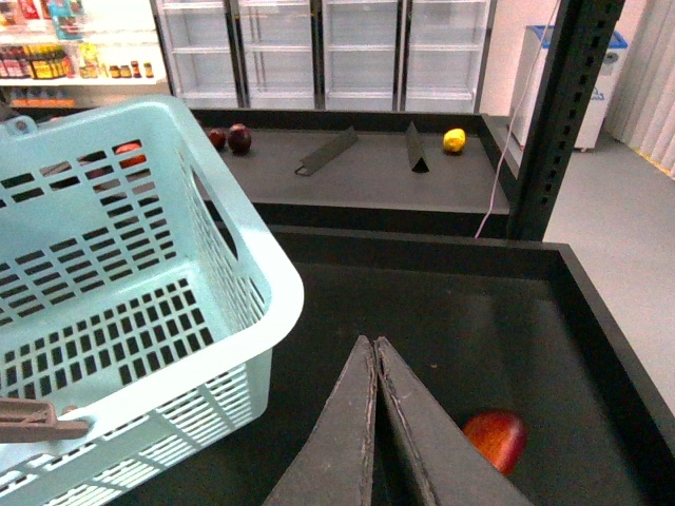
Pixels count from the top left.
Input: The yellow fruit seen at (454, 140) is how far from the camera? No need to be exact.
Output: The depth is 1.25 metres.
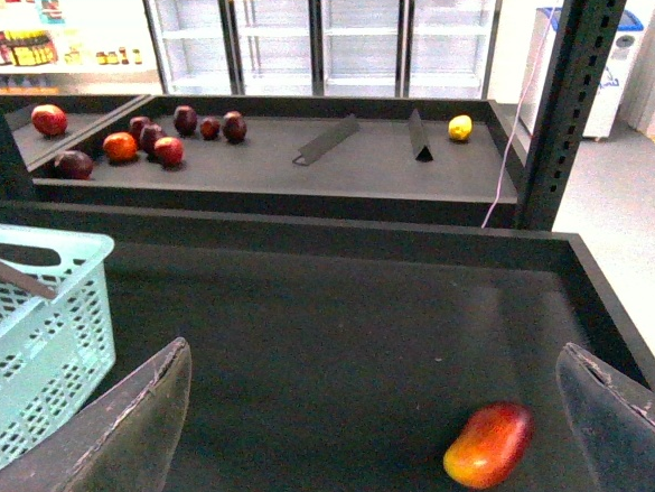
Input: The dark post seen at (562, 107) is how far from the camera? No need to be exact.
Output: The depth is 0.66 metres.
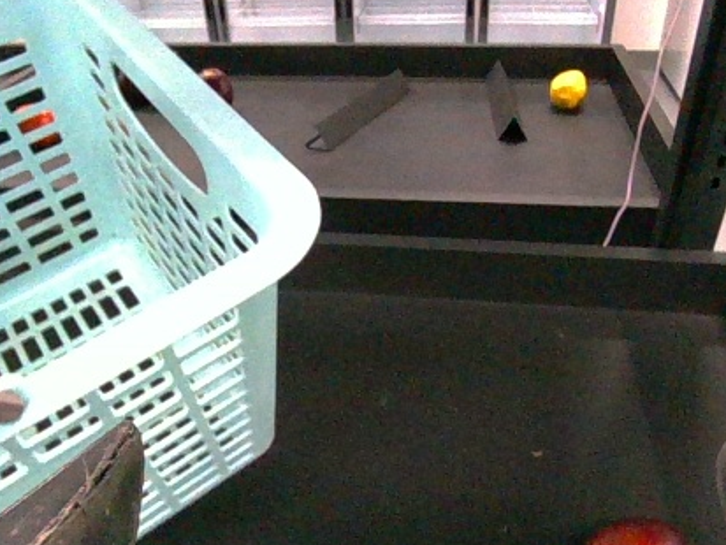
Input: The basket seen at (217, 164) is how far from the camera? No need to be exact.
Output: The depth is 0.30 metres.
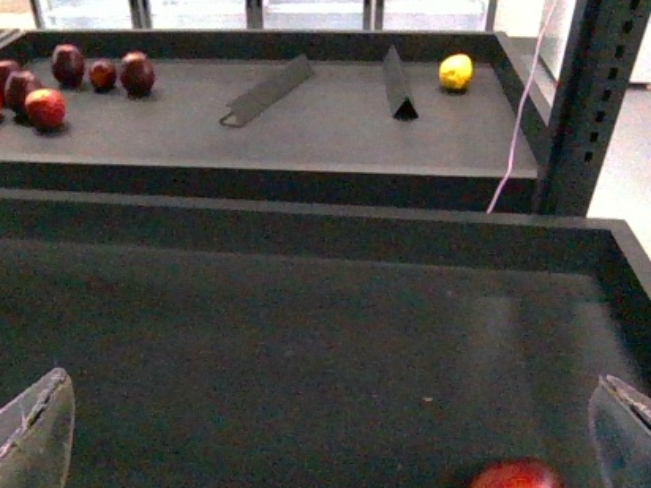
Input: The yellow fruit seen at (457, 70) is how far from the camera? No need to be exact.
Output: The depth is 1.30 metres.
